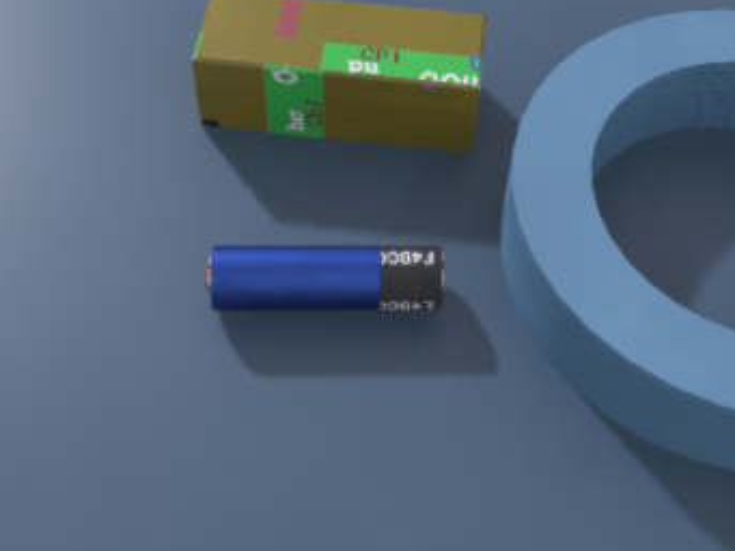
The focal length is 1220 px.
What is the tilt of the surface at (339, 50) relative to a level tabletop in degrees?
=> 0 degrees
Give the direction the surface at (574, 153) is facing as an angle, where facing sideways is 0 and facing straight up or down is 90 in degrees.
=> 90 degrees
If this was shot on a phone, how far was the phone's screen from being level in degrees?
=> 33 degrees
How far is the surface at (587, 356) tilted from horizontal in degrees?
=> 90 degrees
